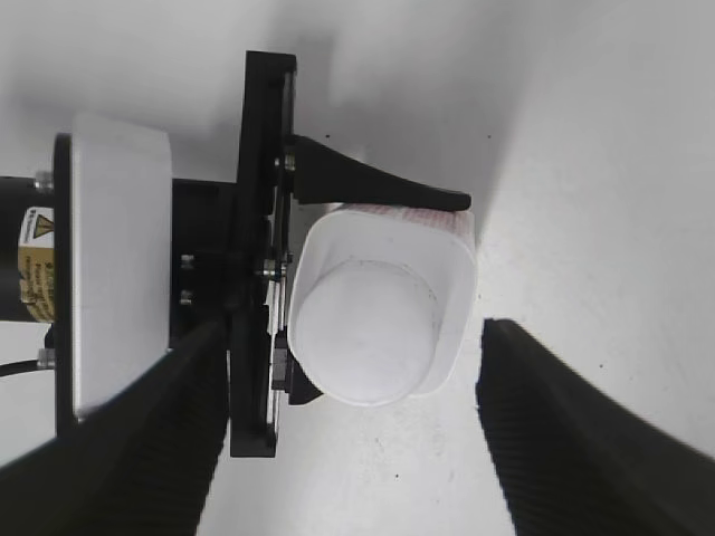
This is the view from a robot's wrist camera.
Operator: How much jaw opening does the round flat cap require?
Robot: Around 39 millimeters across.
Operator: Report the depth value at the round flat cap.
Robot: Estimated at 146 millimeters.
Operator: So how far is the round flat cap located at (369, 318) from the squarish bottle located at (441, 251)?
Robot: approx 35 millimeters
